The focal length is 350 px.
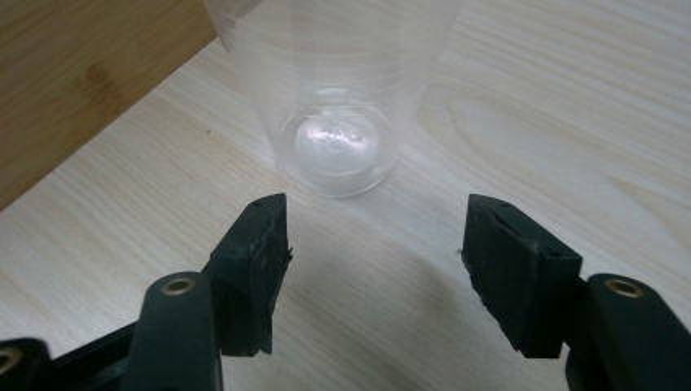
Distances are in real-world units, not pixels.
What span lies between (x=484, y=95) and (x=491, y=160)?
1.33 inches

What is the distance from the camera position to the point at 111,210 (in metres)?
0.13

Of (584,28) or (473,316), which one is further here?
(584,28)

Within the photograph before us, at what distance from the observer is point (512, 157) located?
0.466 feet

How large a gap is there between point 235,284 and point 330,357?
53 mm

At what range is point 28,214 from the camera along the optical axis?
0.414 ft

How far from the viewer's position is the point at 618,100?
0.511 feet

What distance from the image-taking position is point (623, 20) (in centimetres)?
17.9

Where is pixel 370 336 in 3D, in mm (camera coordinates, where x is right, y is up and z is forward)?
(8, -44, 110)

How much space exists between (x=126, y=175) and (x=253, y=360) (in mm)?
85

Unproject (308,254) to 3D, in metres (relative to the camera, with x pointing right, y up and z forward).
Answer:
(-0.012, -0.020, 0.122)

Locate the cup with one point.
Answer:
(343, 98)

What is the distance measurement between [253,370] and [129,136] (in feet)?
0.34

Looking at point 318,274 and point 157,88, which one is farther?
point 157,88

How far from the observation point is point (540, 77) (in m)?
0.16

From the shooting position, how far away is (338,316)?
4.43 inches

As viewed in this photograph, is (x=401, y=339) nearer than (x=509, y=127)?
Yes

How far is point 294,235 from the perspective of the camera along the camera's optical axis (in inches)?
4.92
